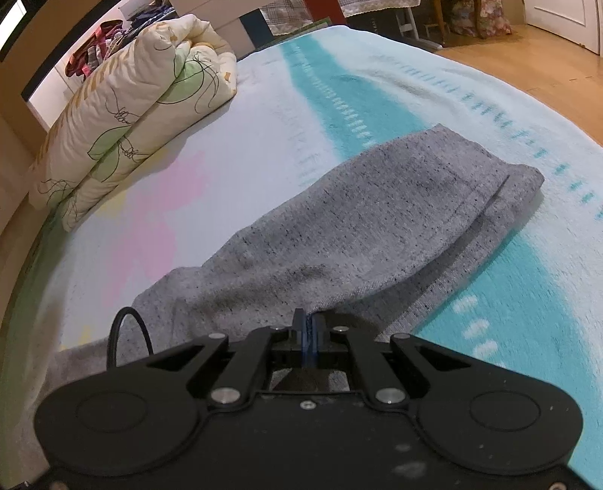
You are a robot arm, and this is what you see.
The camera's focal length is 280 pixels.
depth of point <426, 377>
Approx. 2.4 in.
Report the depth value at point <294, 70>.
Approx. 21.8 in.
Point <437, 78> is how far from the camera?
Approx. 13.1 in.
